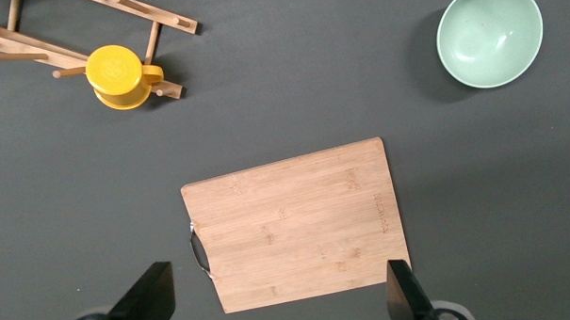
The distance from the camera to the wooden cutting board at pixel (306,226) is 58.9 cm.
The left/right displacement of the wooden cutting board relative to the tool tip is 1.3 cm right.
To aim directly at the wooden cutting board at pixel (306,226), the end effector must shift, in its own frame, down.
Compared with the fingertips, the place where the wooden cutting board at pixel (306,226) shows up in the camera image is higher.
